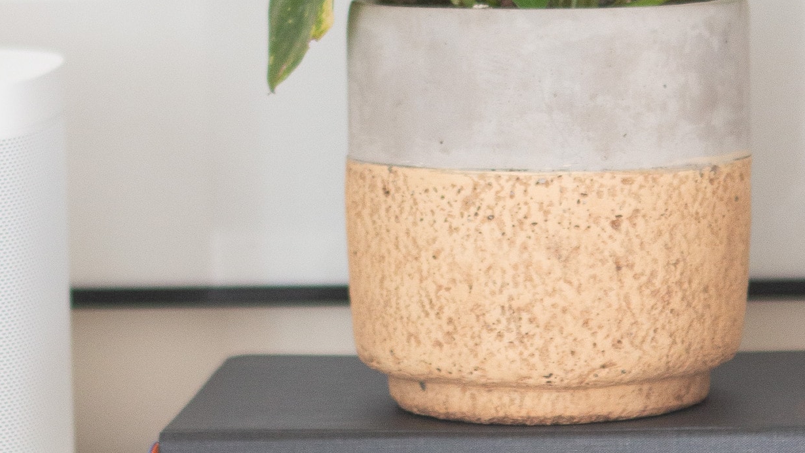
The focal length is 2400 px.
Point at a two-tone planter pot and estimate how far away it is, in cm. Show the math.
Position in the image: (546, 203)
Edge pixels: (536, 421), (559, 12)
Span in the image = √((559 − 536)² + (421 − 12)²) = 410 px
Physical span ≈ 13.0 cm
Distance = focal length × physical span / span in the image = 2400 × 13.0 / 410 = 76.1 cm
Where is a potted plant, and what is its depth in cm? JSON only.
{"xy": [558, 69], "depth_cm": 75.7}
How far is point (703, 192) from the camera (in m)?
0.77
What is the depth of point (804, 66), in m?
0.92
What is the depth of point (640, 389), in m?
0.78
